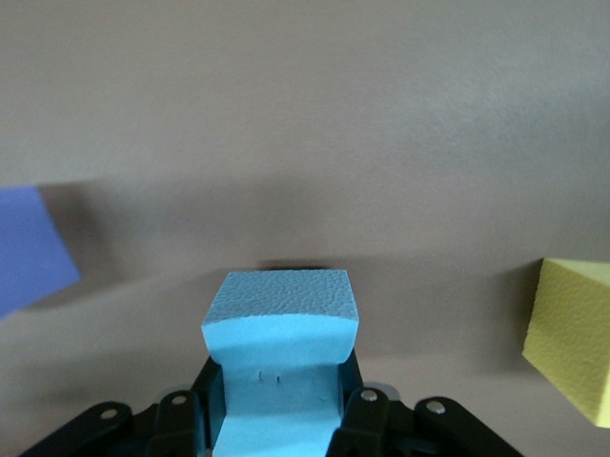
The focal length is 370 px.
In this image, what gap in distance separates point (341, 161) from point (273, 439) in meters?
0.13

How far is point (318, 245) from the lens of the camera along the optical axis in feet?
0.68

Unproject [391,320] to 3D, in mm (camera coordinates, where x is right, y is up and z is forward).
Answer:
(49, -52, 214)

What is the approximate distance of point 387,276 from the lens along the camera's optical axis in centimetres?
20.9

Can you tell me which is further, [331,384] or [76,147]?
[76,147]

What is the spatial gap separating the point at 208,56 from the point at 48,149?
0.10 m

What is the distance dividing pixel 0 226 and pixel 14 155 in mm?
51

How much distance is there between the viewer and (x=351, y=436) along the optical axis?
8.9cm

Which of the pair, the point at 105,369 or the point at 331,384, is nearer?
the point at 331,384

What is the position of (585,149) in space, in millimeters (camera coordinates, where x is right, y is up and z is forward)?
(147, 42, 192)

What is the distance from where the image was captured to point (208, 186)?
0.20m

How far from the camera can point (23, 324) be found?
0.735ft

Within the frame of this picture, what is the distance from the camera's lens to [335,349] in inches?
5.29

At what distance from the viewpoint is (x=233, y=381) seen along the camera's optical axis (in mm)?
135

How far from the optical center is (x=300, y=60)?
0.623ft

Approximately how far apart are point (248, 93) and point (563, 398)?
25.5 cm

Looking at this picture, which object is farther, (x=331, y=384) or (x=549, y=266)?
(x=549, y=266)

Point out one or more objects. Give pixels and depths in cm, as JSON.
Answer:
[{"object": "loose yellow block", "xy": [572, 334], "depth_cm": 17.8}, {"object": "light blue block", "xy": [281, 306], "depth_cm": 13.9}]
